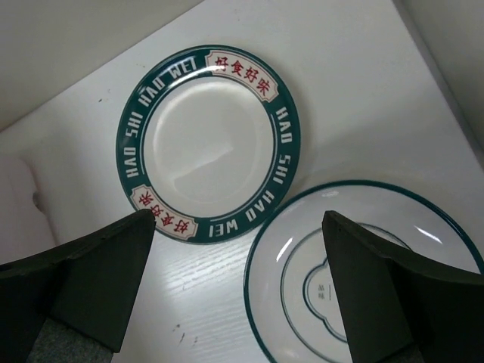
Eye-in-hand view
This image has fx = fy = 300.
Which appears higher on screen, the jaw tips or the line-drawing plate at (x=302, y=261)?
The jaw tips
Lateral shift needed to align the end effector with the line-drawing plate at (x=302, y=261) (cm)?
right 5.1
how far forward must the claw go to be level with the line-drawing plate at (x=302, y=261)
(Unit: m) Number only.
0.027
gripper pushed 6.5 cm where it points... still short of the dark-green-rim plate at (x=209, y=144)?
Yep
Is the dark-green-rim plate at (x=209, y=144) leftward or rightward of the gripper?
left
